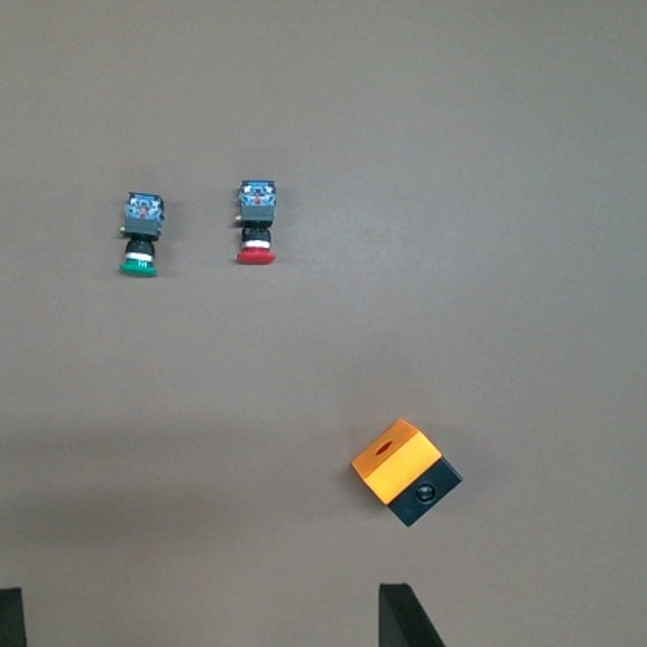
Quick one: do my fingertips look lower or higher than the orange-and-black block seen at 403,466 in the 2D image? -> The fingertips are lower in the 2D image.
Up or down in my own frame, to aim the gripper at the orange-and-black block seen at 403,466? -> The gripper should go down.
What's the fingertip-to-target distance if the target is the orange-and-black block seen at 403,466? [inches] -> 17 inches away.
